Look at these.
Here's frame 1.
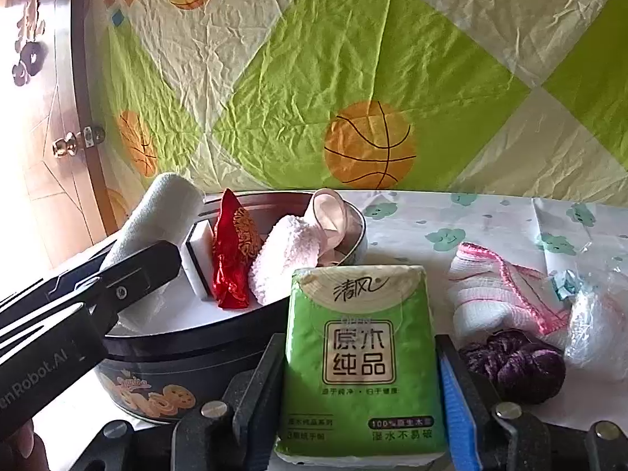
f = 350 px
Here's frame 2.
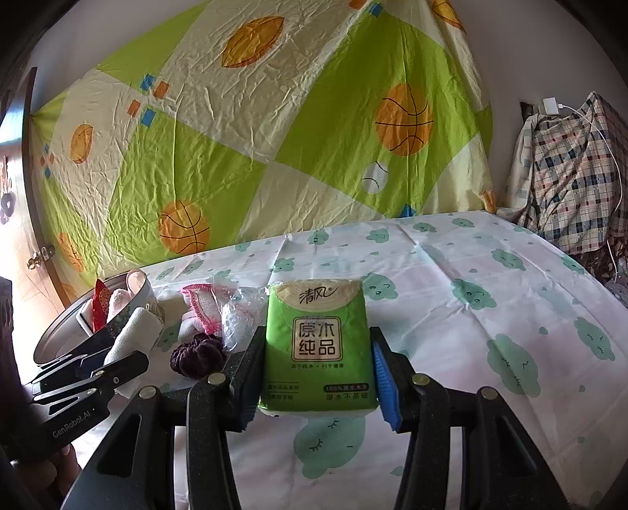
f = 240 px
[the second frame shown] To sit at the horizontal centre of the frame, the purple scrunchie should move right.
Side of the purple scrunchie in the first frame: right.
